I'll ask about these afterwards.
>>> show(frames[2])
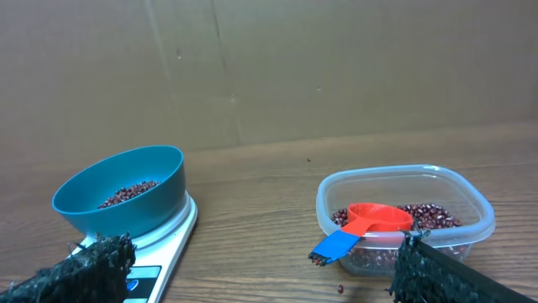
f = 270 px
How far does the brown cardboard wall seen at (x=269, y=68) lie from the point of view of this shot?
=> 58 cm.
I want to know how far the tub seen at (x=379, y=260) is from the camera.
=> 26 cm.
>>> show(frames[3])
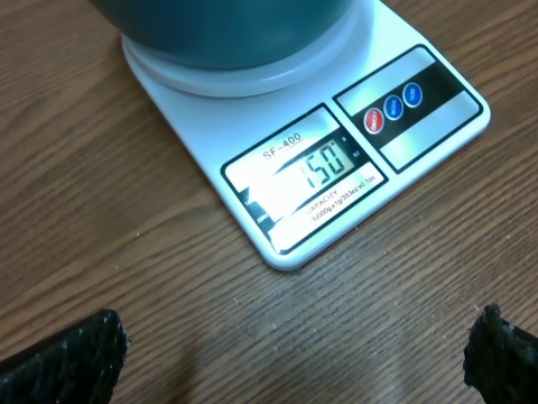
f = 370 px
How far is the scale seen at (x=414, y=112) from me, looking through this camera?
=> 19 cm.
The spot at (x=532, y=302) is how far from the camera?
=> 16 cm.
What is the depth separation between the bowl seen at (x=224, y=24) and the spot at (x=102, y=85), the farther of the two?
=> 10 cm.
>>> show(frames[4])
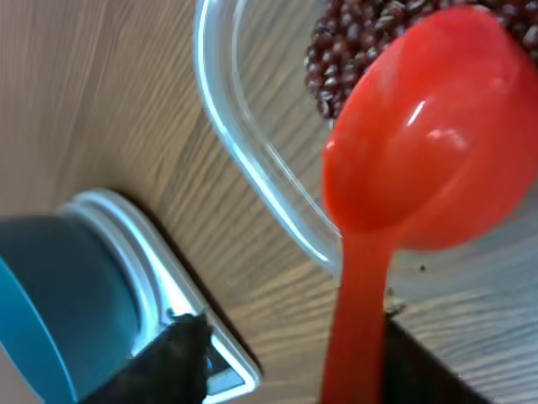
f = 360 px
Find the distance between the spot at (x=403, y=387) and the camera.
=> 7 cm.
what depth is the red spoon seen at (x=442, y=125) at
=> 9 cm.
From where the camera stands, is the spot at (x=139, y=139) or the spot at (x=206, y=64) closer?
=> The spot at (x=206, y=64).
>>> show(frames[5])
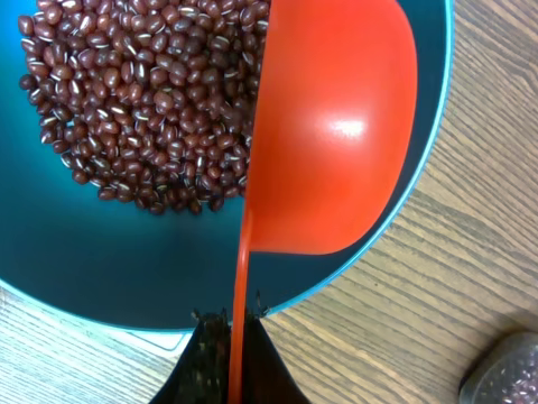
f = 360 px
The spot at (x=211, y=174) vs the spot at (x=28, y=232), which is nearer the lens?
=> The spot at (x=28, y=232).
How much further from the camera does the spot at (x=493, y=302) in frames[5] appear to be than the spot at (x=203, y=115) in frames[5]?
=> 12 cm.
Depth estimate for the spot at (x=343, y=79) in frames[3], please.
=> 20 cm.
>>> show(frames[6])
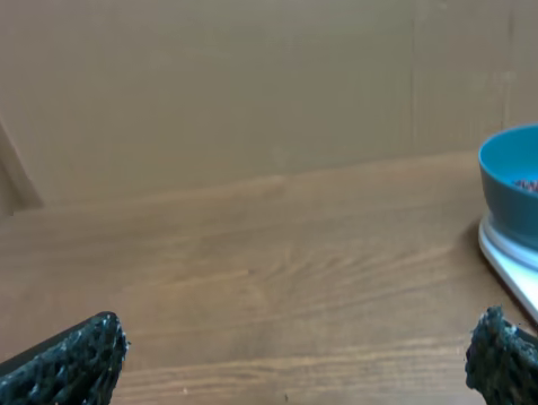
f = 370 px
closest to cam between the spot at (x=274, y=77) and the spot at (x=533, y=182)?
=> The spot at (x=533, y=182).
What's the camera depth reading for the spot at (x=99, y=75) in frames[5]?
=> 14 cm.
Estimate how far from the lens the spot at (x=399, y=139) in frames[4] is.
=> 9 cm.
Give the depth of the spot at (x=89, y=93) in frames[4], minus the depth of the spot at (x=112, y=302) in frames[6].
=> -10 cm.
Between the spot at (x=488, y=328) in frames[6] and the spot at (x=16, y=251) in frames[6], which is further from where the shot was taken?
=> The spot at (x=16, y=251) in frames[6].
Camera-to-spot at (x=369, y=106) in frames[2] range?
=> 58 cm.
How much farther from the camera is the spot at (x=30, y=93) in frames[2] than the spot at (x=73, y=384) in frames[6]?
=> 60 cm.
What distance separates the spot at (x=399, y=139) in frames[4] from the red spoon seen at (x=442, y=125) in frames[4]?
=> 1 cm.
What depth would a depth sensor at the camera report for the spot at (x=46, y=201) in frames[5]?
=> 14 cm.
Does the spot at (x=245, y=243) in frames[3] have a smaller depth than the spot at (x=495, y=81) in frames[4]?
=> No.
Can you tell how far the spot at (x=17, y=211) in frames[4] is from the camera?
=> 51 cm.
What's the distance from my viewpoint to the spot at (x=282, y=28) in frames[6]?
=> 53 cm.
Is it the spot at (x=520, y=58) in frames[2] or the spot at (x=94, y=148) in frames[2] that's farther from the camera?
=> The spot at (x=94, y=148) in frames[2].
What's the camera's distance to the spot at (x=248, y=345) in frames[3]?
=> 17 cm.
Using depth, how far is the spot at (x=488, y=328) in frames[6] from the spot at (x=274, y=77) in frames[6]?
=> 52 cm.
